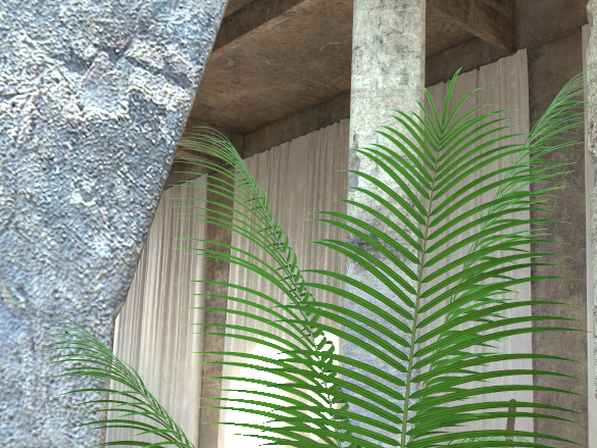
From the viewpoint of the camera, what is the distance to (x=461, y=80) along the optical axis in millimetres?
16085

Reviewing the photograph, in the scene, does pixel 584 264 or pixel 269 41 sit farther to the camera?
pixel 269 41

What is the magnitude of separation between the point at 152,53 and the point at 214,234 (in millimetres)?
19599

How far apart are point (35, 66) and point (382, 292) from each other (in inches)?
106

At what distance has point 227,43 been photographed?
1559cm

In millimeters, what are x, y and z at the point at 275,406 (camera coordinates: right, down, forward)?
(-20, 154, 747)

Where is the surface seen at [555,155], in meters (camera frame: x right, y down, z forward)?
(3.99, -1.05, 14.48)

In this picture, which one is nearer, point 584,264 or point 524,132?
point 584,264

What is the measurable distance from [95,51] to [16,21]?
13 centimetres

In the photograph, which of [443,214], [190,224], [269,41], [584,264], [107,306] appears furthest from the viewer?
[190,224]

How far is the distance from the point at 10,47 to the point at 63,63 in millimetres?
87

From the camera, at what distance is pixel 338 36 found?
16355mm

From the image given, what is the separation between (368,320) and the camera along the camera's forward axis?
661mm

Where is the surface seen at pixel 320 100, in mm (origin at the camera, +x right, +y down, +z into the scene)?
(448, -2550, 18996)

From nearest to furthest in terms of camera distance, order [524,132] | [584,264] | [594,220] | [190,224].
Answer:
[594,220] < [584,264] < [524,132] < [190,224]

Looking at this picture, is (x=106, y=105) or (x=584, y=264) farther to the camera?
(x=584, y=264)

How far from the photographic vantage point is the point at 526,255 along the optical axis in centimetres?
62

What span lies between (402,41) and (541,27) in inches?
467

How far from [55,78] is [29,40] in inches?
2.6

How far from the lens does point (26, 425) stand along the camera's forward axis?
3.97ft

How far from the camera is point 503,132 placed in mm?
15129

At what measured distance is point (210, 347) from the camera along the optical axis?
20161 mm

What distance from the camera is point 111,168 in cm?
139
